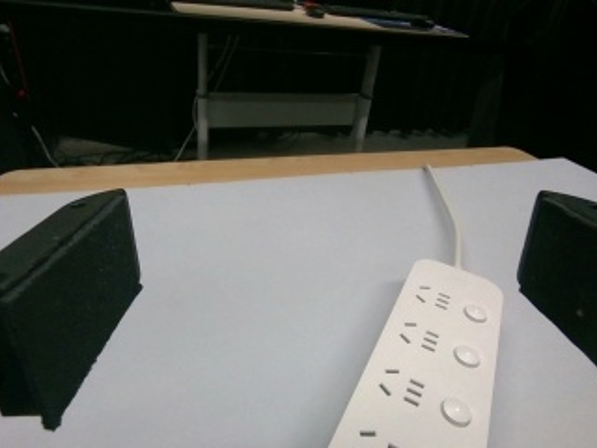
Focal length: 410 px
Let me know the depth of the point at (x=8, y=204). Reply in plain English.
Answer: It's roughly 37.0 centimetres from the lens.
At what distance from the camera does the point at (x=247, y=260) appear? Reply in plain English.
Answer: Approximately 34.1 centimetres.
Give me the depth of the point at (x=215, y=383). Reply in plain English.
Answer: I'd estimate 23.9 centimetres.
